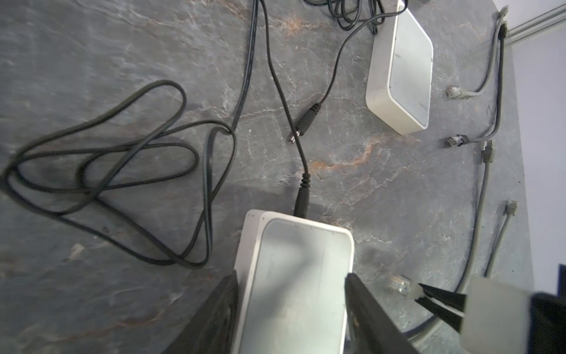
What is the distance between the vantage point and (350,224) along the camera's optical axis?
162mm

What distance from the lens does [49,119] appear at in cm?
8.0

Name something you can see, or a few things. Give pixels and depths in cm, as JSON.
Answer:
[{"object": "switch", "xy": [303, 245], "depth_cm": 10.8}]

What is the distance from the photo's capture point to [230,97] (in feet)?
0.39

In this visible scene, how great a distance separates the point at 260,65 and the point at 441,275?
0.929 ft

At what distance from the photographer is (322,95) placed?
0.517 ft

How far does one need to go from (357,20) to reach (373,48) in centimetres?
2.9

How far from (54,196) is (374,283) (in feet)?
0.68

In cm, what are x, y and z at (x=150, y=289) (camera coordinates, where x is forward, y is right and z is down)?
(9.1, -6.3, 5.0)

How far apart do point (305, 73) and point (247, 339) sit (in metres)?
0.16

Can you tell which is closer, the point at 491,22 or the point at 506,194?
the point at 506,194

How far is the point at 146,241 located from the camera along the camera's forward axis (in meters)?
0.09

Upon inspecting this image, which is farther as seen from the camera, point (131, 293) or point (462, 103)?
point (462, 103)

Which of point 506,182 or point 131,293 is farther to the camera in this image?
point 506,182

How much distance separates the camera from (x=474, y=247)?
0.28m

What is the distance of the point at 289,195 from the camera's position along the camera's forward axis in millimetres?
134

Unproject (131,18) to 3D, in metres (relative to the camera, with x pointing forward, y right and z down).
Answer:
(0.096, -0.075, -0.071)

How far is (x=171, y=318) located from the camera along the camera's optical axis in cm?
9.5
